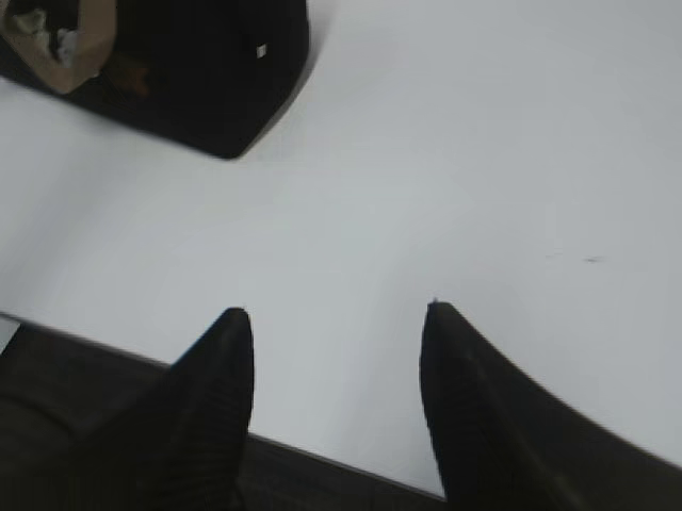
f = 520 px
Checking the point at (x=352, y=115) against the point at (x=509, y=254), the farther from the camera turns out to be the point at (x=352, y=115).
The range from the camera to the point at (x=169, y=106) is 42.3 centimetres.
The depth of the point at (x=546, y=227) is 40.9 centimetres.
From the point at (x=546, y=227) to the point at (x=352, y=115) it is 19.6 centimetres.
In camera coordinates, the point at (x=209, y=398) has a depth of 8.4 centimetres.
Relative to the camera, the point at (x=190, y=157) sits at a depth of 45.7 centimetres.
The distance between the lens and the point at (x=124, y=447) is 6.8 centimetres.
